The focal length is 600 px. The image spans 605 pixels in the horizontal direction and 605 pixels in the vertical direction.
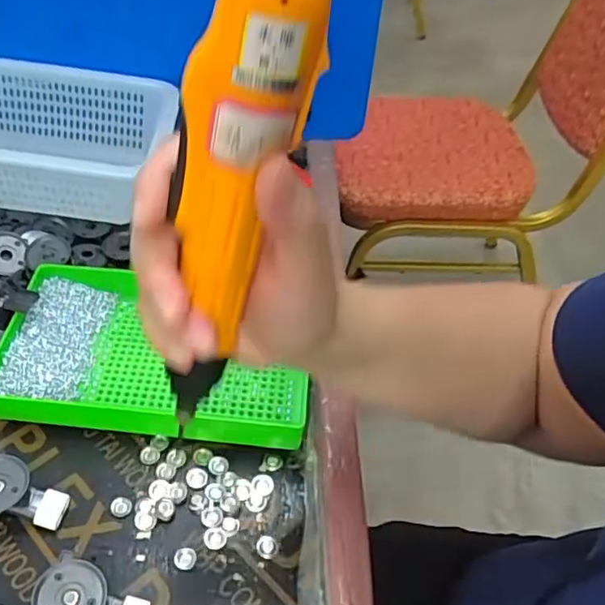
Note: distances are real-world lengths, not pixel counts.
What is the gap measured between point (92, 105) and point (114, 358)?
338 mm

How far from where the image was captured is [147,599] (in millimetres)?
350

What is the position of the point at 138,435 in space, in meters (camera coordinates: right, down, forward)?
(-0.125, 0.102, 0.434)

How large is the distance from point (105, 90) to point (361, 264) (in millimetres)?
647

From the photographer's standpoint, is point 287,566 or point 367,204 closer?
point 287,566

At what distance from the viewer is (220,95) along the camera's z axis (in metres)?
0.217

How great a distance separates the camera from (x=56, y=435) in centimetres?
43.1

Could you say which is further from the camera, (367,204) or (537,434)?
(367,204)

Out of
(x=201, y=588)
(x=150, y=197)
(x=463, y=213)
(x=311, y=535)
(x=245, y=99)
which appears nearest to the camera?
(x=245, y=99)

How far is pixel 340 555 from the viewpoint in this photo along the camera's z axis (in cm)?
38.0

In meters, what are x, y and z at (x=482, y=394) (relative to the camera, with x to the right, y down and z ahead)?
(0.108, 0.058, 0.380)

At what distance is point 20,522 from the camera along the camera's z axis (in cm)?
37.6

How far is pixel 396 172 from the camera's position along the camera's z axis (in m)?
1.170

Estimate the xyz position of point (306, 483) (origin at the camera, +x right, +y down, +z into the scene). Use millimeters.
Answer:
(2, 131, 421)

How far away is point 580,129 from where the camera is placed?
113.9 cm

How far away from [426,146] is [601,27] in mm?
328

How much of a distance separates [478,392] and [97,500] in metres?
0.265

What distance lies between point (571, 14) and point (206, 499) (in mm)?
1192

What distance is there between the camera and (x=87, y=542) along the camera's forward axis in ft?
1.238

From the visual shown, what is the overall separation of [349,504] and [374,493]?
2.677ft

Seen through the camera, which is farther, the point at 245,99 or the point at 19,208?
the point at 19,208

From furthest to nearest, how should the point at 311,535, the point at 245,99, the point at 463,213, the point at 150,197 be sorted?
the point at 463,213
the point at 311,535
the point at 150,197
the point at 245,99

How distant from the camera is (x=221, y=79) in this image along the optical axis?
213 mm
